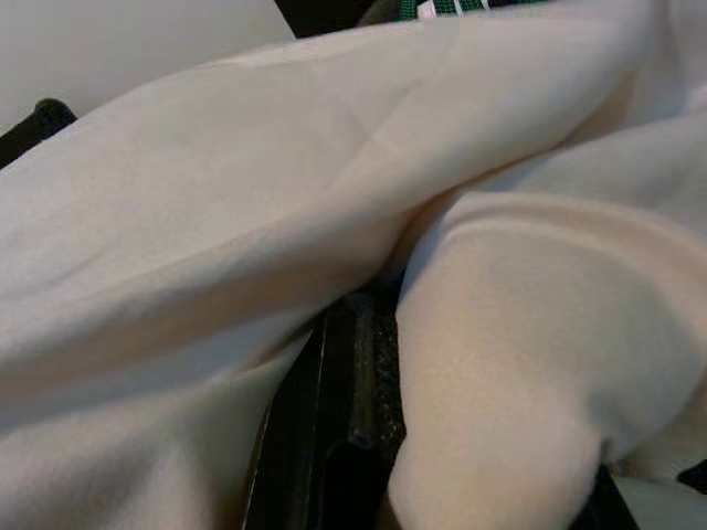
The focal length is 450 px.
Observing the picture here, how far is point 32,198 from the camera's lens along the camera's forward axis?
0.278 feet

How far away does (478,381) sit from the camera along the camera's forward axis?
0.056m

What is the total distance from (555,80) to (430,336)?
0.187 ft

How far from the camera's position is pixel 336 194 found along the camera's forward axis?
0.073 meters

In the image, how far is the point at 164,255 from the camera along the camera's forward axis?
0.068 m

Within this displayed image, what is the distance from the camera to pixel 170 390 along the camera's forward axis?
0.216ft

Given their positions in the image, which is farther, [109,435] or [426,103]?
[426,103]

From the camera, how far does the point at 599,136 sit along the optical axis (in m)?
0.093

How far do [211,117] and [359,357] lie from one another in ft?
0.199

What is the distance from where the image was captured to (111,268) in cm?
6.9

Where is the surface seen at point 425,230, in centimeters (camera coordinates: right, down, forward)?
(1.3, -0.5, 7.9)

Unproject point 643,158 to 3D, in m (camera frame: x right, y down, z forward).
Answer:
(0.052, -0.018, 0.080)

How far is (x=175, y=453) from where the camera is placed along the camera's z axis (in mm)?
61

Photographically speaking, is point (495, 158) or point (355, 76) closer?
point (495, 158)

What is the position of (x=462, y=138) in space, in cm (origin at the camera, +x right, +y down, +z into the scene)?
(1.9, -2.1, 7.8)

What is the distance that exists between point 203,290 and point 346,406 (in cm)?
2.7

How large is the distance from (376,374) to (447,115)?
4.9cm

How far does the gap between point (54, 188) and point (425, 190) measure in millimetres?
70

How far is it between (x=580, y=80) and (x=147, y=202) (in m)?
0.084

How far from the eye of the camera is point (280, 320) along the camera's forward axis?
75 mm
